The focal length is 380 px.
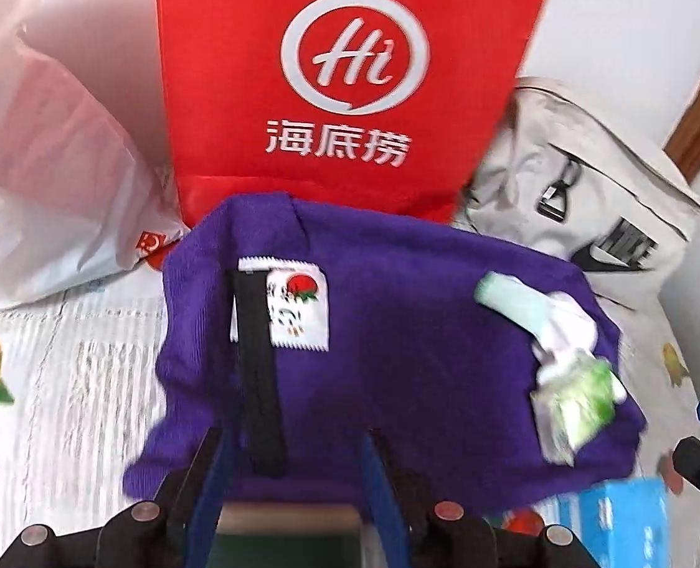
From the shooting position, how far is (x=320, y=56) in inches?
7.57

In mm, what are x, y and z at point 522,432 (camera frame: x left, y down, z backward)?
(-130, 102, -246)

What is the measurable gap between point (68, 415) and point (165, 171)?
0.660 ft

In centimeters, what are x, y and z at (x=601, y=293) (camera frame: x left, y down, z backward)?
(-29.1, -0.1, -37.3)

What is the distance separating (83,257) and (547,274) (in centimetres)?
37.5

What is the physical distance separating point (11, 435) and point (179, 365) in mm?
133

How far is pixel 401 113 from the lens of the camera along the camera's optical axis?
0.760ft

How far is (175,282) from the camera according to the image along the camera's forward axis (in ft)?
0.70

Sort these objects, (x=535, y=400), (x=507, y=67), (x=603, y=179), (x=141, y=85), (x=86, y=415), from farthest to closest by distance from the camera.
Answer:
(x=603, y=179) > (x=141, y=85) > (x=535, y=400) > (x=507, y=67) > (x=86, y=415)

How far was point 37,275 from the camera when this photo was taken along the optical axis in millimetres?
183

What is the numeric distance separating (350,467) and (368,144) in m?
0.21

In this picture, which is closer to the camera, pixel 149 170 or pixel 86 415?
pixel 86 415

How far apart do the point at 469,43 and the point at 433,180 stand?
0.11 m

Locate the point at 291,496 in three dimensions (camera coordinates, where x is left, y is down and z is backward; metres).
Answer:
(0.024, 0.093, -0.148)

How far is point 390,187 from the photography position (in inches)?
11.08

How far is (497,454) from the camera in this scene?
23.1 cm

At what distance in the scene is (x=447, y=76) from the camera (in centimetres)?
21.1

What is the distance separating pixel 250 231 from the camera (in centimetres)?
26.2

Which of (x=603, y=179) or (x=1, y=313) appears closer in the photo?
(x=1, y=313)

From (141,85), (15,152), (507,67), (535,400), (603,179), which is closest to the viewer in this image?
(15,152)

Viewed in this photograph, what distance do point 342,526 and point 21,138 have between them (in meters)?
0.23

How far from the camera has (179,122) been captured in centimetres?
21.5
